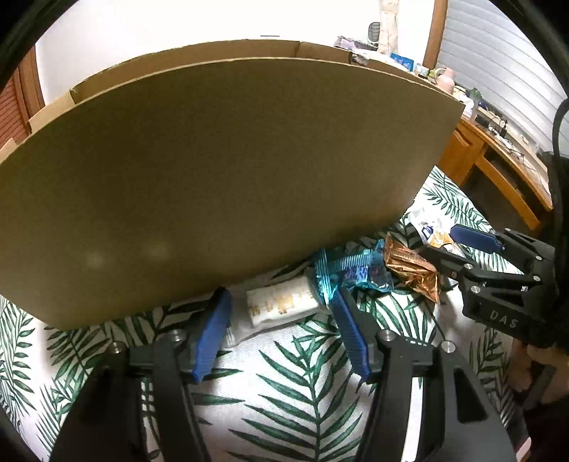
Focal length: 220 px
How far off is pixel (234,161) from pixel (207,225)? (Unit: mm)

29

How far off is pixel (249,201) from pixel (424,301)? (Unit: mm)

146

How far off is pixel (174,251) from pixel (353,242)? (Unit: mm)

127

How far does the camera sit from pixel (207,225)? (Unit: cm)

8

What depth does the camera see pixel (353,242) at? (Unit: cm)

16

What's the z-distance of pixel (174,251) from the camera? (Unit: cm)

8

